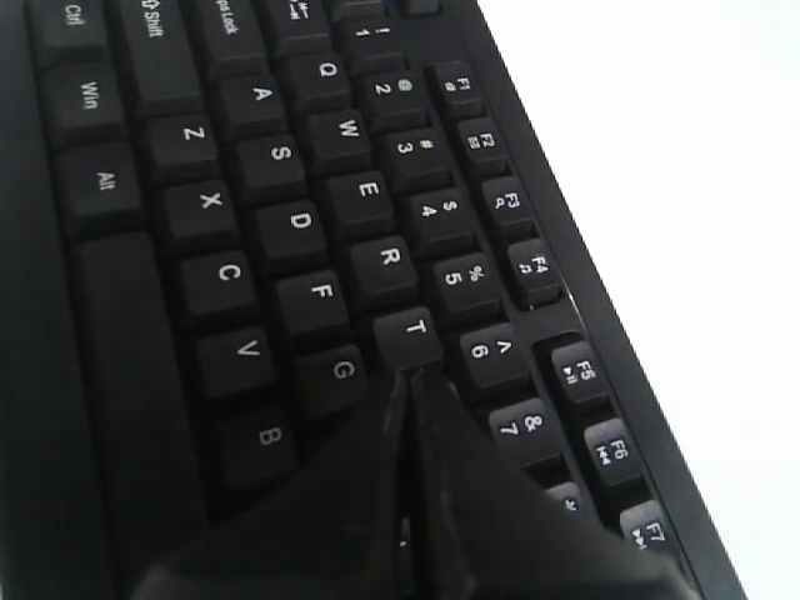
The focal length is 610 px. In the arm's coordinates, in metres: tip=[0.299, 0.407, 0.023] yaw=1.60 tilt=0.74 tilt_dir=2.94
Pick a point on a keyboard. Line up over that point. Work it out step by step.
Keyboard: at (270, 200)
Where the gripper would land: (391, 452)
Error right in the image ≈ -0.031 m
Error up in the image ≈ 0.059 m
Image right, in the arm's axes = (cos(yaw), sin(yaw)) = (cos(1.60), sin(1.60)) = (-0.029, 1.000)
Image up, in the arm's axes = (-sin(yaw), cos(yaw)) = (-1.000, -0.029)
Move = error right × image right + error up × image up = -0.031 × (-0.029, 1.000) + 0.059 × (-1.000, -0.029) = (-0.058, -0.033) m
New position = tip + move = (0.299, 0.407) + (-0.058, -0.033) = (0.241, 0.374) m
Distance to move = √((-0.058)² + (-0.033)²) = 0.067 m
Lined up already (within 0.02 m)? 0.067 ≥ 0.02, so no
